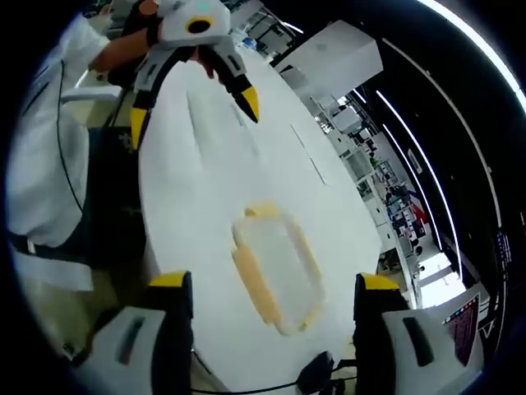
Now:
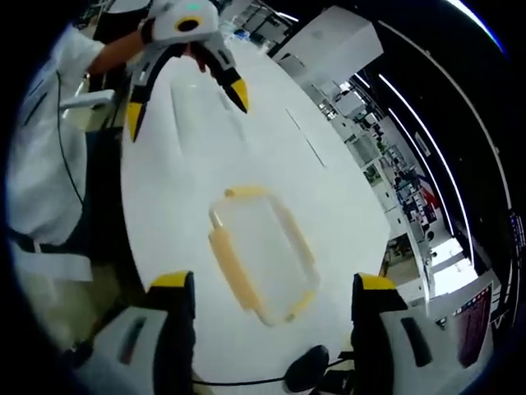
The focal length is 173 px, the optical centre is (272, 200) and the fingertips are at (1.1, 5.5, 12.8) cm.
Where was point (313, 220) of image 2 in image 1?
[318, 237]
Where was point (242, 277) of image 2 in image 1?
[263, 293]
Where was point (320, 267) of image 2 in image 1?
[325, 282]
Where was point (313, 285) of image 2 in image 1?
[320, 299]
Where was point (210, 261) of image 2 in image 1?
[234, 276]
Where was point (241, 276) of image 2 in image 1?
[263, 292]
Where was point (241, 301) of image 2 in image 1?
[263, 315]
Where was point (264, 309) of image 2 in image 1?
[281, 320]
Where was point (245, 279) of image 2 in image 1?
[266, 295]
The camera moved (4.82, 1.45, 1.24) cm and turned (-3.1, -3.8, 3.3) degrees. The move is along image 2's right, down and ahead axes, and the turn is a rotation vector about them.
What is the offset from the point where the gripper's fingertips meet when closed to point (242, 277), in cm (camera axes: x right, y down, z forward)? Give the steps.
Same point in image 1: (263, 293)
Lens distortion: too large to triangulate
Depth by eye ≈ 20.0 cm
Right of the camera ≈ -3.8 cm
Down from the camera ≈ 9.7 cm
Offset = (right, down, depth) - fingertips = (-3.8, 9.7, 20.0) - (1.1, 5.5, 12.8) = (-4.9, 4.2, 7.2) cm
Between the fingers? no
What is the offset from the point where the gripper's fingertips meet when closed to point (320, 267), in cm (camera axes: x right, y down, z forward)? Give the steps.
Same point in image 1: (325, 282)
Lens distortion: too large to triangulate
Depth by eye ≈ 31.7 cm
Right of the camera ≈ 9.5 cm
Down from the camera ≈ 13.4 cm
Offset = (right, down, depth) - fingertips = (9.5, 13.4, 31.7) - (1.1, 5.5, 12.8) = (8.4, 7.9, 18.9) cm
Between the fingers? no
